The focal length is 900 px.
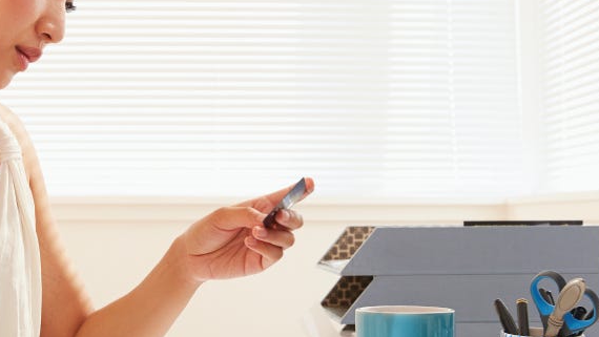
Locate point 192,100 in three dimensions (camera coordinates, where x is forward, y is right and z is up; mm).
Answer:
(2219, -266, 170)

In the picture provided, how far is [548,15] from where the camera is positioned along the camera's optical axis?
7.32ft

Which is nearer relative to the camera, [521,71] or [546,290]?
[546,290]

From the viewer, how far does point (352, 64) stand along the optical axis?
2.27 metres

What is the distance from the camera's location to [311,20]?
225cm

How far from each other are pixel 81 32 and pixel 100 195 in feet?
1.36

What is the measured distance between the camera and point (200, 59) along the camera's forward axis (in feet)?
7.29

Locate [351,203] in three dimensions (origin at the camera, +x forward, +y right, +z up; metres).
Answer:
(2.19, 0.12, -0.08)

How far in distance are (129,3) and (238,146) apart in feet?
1.47

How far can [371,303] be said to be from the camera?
1.17m

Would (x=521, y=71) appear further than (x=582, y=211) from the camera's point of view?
Yes

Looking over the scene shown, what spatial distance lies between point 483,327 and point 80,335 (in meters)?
0.53

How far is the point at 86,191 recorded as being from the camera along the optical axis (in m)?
2.15

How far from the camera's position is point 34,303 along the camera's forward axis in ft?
3.83

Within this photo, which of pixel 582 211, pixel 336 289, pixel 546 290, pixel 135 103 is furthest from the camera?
pixel 135 103

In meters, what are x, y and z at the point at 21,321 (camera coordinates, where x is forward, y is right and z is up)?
(1.11, -0.35, -0.19)

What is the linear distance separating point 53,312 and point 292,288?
3.17 feet

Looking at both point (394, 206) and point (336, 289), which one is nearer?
point (336, 289)

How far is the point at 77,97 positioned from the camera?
2.17m

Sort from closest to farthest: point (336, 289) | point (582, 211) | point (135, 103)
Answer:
point (336, 289) < point (582, 211) < point (135, 103)

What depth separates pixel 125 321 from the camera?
3.87 ft

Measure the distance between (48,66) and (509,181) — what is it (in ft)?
3.86

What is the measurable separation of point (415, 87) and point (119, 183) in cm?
78
